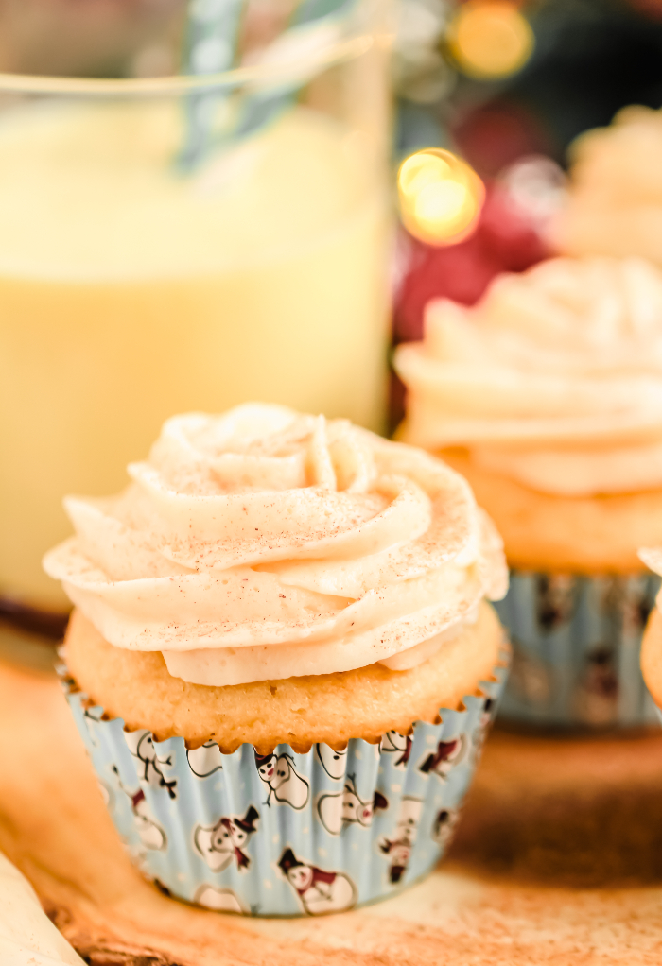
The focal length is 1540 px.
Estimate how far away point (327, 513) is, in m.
0.230
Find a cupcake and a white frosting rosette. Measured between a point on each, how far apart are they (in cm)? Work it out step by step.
Cupcake: pixel (284, 656), depth ≈ 22.3 cm
White frosting rosette: pixel (280, 552), depth ≈ 22.5 cm
Offset across the image ≈ 1.5 cm
Depth offset = 22.5 - 22.3 = 0.2 cm
Distance = √(offset across the image² + depth offset²) = √(1.5² + 0.2²) = 1.5 cm
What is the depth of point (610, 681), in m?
0.294
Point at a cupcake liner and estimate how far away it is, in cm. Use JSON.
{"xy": [287, 809], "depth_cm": 23.3}
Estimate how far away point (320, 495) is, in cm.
23.2
